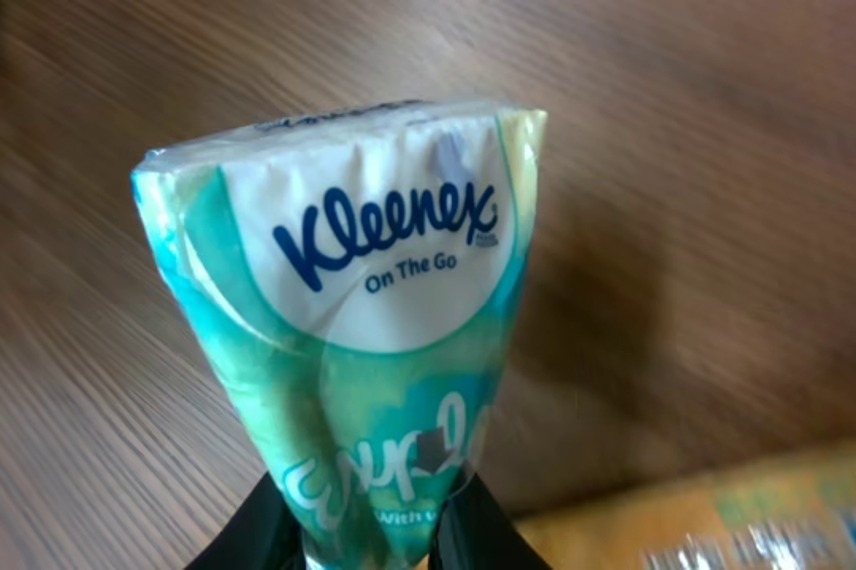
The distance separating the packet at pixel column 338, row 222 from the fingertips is 5.5 cm.
